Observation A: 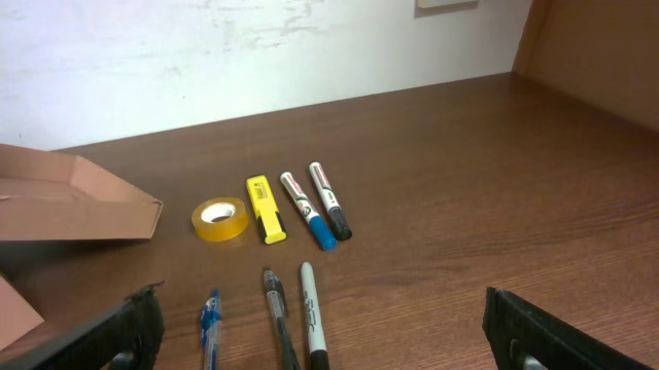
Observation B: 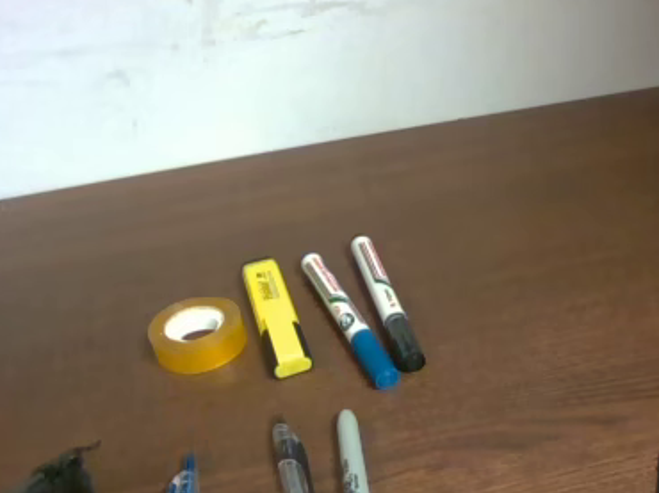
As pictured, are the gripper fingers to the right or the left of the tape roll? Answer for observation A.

Right.

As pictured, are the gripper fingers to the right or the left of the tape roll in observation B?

Right.

